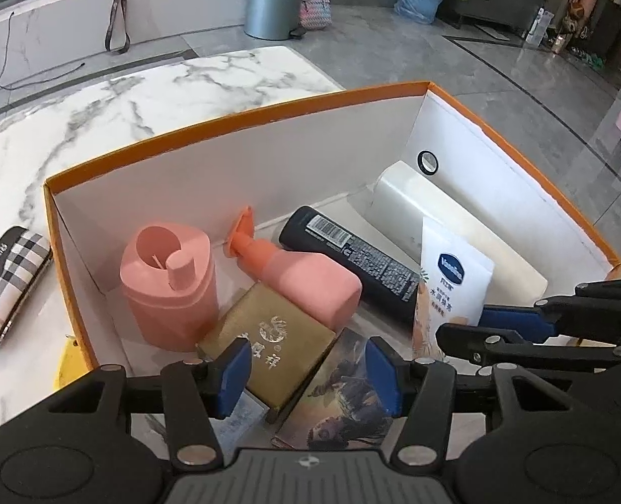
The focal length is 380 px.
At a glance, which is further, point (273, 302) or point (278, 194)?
point (278, 194)

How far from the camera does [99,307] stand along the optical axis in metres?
0.199

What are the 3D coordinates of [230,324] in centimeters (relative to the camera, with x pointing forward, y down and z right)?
(20.6, 4.1, -4.5)

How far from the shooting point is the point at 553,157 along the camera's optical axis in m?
1.328

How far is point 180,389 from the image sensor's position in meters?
0.086

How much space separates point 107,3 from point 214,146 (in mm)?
1507

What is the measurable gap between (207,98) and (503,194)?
1.133 feet

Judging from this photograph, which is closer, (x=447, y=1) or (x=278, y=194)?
(x=278, y=194)

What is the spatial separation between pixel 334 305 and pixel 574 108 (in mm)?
2523

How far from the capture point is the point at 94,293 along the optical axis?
201 mm

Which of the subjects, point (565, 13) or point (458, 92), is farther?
point (565, 13)

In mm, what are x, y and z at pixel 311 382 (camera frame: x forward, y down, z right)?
(213, 77, 1)

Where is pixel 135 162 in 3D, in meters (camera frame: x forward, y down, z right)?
(0.186, -0.049, -0.096)

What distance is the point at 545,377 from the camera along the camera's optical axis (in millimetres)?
105

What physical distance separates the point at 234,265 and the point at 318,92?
0.292 meters

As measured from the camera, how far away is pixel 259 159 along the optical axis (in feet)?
0.799

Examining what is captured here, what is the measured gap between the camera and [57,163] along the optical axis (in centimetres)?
32.0

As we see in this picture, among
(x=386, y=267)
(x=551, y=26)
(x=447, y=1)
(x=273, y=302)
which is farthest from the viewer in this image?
(x=551, y=26)

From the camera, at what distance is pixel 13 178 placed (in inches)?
11.78

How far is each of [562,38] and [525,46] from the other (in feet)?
2.818

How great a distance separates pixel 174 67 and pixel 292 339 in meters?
0.436

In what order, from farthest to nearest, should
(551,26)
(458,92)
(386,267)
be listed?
1. (551,26)
2. (458,92)
3. (386,267)

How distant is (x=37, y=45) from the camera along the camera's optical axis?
104.1 cm
